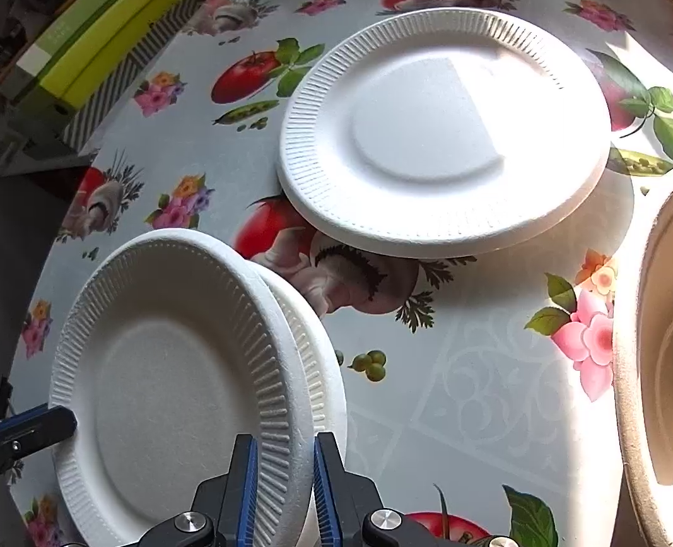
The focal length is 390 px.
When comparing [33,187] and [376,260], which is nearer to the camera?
[376,260]

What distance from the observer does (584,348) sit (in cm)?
12.1

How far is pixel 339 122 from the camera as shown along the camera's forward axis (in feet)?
0.697

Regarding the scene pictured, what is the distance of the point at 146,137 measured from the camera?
0.311m

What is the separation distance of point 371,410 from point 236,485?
0.068m

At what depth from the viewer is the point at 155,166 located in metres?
0.282

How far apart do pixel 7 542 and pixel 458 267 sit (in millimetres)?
1407

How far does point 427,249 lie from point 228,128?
0.603 feet

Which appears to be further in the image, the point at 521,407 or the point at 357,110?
the point at 357,110

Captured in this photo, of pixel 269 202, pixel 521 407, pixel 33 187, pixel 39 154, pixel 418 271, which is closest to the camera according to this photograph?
pixel 521 407

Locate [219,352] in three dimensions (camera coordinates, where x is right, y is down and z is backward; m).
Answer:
(-0.045, 0.031, -0.144)

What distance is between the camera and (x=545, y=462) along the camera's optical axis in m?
0.109

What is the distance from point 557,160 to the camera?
0.511 ft

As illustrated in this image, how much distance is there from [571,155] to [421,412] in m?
0.132

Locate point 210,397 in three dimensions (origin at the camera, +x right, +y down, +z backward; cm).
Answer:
(-4.9, 4.8, -14.0)

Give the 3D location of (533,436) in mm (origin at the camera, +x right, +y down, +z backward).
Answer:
(72, 53, -115)

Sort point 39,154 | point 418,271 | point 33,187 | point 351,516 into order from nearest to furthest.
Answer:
point 351,516 < point 418,271 < point 39,154 < point 33,187

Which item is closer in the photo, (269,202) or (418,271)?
(418,271)

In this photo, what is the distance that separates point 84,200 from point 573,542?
40.9 cm

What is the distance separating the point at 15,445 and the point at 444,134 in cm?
26.8

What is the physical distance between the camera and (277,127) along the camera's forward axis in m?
0.239

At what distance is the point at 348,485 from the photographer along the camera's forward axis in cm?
8.5

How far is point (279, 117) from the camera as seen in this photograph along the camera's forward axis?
0.242 m
